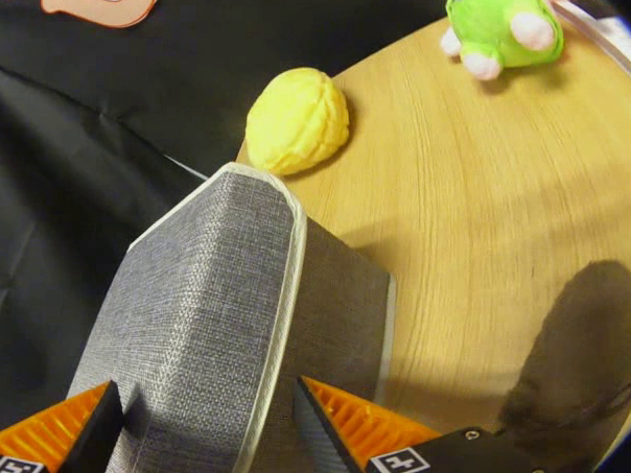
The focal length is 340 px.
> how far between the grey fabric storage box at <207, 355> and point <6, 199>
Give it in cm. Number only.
87.7
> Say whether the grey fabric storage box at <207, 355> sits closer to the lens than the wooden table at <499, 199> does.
yep
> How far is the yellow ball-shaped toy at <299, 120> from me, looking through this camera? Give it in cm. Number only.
40.6
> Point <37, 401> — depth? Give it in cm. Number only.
59.4
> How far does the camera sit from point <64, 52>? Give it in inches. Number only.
23.2
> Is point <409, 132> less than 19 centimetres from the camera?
nope
